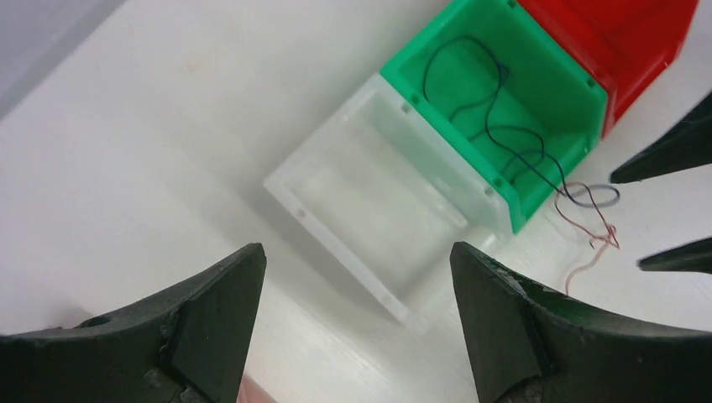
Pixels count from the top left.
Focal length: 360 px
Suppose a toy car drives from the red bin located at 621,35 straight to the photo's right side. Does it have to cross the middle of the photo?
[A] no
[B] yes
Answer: A
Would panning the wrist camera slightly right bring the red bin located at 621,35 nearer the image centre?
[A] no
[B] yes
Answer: B
